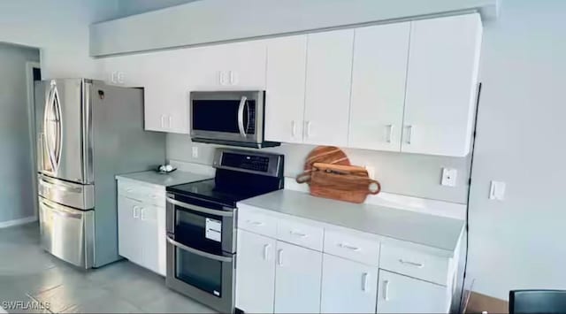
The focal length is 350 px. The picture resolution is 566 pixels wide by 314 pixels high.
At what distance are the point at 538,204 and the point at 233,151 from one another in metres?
2.28

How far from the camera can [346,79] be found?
2.20 metres

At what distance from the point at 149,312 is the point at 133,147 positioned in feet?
5.28

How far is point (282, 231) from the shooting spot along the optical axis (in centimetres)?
226

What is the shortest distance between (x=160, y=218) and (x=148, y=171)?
2.58ft

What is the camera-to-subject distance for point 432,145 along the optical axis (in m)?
1.95

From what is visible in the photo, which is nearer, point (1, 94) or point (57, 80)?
point (57, 80)

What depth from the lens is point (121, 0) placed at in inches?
160

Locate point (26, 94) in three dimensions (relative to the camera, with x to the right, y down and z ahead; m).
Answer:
(-3.04, -0.74, 4.09)

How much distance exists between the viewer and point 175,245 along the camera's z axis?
2811 mm

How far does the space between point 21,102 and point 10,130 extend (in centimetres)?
36

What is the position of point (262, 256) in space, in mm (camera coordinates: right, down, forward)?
(-142, 677, 2357)

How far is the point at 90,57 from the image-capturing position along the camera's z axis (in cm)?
383

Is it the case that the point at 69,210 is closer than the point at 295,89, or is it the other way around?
the point at 295,89

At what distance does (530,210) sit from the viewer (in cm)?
206

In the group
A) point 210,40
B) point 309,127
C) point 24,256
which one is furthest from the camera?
point 24,256

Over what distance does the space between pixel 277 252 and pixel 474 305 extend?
132cm

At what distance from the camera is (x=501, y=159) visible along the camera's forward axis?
2123mm

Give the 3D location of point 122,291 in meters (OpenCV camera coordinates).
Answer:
(-1.35, 1.13, 2.89)

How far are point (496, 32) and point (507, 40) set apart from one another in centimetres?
8

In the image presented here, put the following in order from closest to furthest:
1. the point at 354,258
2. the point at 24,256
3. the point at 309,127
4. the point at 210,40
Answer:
1. the point at 354,258
2. the point at 309,127
3. the point at 210,40
4. the point at 24,256

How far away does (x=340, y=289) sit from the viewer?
81.3 inches
